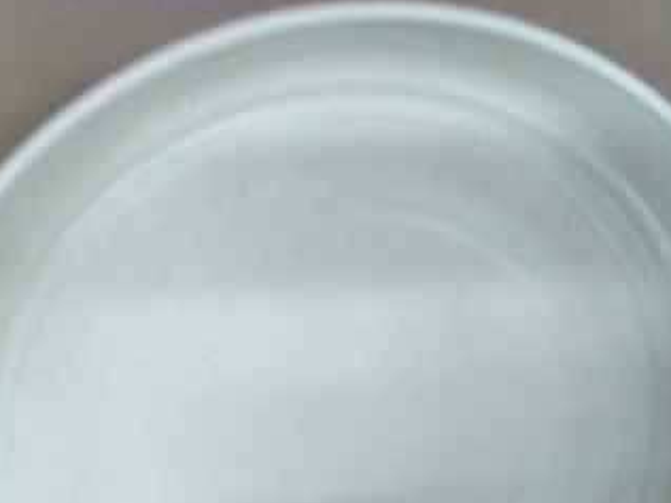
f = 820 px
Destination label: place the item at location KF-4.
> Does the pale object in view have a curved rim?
Yes, its rim is curved.
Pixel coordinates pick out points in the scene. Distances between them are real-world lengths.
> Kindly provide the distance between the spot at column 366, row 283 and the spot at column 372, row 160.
Approximately 3 centimeters.
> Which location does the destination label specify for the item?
The destination label specifies location KF-4.
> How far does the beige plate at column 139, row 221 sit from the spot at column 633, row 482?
Looks like 14 centimeters.
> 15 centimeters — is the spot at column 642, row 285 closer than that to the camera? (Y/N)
N
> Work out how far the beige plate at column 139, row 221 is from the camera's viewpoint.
Estimated at 17 centimeters.
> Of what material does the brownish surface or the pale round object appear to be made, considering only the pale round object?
The pale round object appears to be made of smooth plastic or glazed ceramic.
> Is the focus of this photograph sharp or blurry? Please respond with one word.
Blurry
